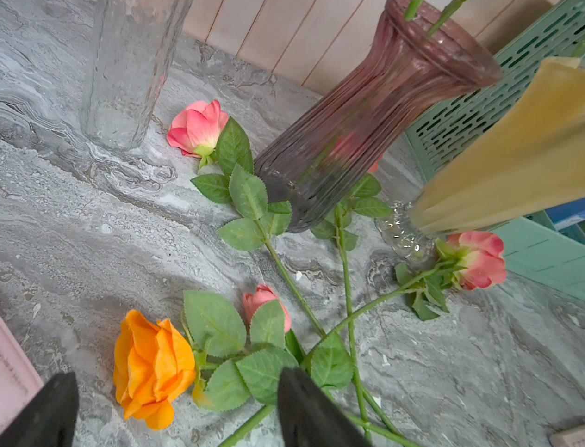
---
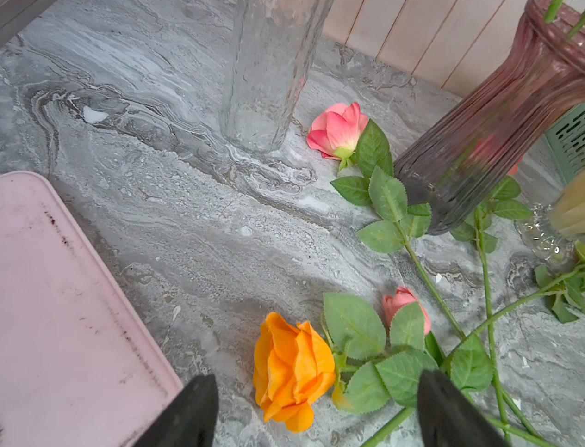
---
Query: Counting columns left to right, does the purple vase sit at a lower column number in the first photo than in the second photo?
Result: yes
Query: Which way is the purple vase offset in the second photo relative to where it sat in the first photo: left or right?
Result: right
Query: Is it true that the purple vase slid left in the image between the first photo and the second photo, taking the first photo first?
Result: no
